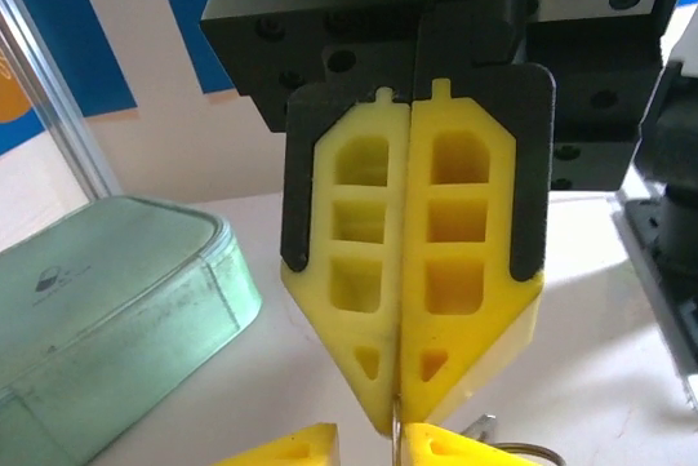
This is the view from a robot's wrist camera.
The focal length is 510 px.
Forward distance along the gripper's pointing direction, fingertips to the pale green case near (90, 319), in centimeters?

23.6 cm

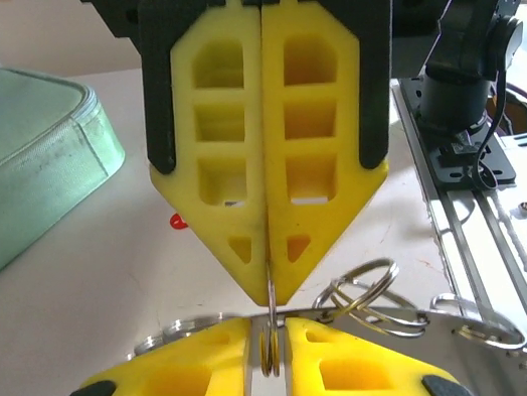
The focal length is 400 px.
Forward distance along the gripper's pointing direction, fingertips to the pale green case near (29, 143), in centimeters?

28.0 cm

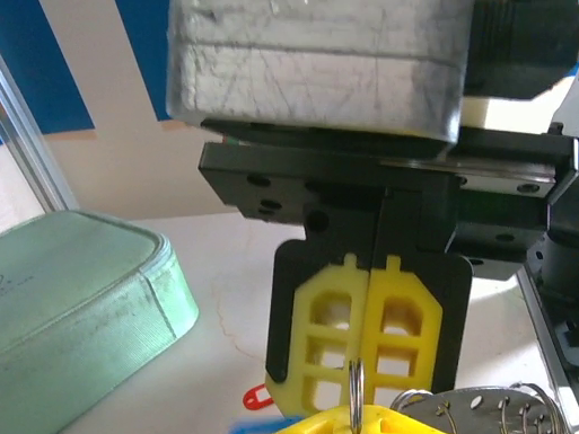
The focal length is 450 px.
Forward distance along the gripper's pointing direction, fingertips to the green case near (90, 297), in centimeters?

24.2 cm

